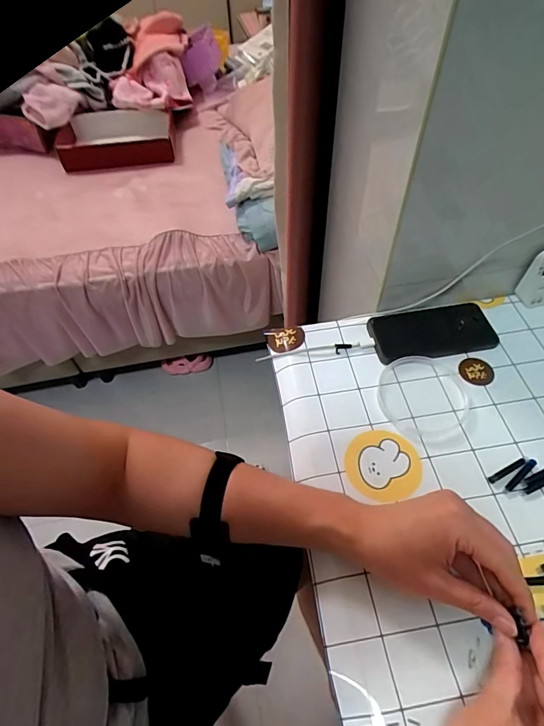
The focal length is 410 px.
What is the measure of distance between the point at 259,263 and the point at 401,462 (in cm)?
72.0

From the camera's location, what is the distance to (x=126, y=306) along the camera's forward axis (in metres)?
1.052

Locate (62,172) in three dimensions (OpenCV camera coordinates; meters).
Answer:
(-0.646, -0.589, 1.269)

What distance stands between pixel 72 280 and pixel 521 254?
926mm

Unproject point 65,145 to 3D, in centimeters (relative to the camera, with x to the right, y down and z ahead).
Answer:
(-61.8, -65.0, 122.9)

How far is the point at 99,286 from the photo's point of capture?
0.997 metres

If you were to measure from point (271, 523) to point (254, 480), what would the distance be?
40 millimetres

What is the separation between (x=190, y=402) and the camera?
1.532 m

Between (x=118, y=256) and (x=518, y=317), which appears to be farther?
(x=118, y=256)

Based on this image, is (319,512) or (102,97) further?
(102,97)

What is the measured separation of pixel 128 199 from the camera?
117.5 cm

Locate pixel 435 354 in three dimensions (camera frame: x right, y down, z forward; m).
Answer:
(0.203, -0.010, 0.508)

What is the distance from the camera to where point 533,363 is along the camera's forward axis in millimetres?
505

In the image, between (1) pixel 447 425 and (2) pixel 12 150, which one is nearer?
(1) pixel 447 425

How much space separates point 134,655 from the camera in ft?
1.337

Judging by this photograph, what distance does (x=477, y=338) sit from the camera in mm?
519

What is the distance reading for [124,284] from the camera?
1.001 meters

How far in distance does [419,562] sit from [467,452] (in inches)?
6.25

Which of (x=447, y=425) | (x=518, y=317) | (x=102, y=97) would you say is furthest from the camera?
(x=102, y=97)

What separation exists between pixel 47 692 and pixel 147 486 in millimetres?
160

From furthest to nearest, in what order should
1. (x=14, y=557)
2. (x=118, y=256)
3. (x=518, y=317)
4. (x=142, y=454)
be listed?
(x=118, y=256) > (x=518, y=317) > (x=142, y=454) > (x=14, y=557)

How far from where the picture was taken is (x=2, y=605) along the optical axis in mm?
280

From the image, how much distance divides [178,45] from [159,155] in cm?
53.7
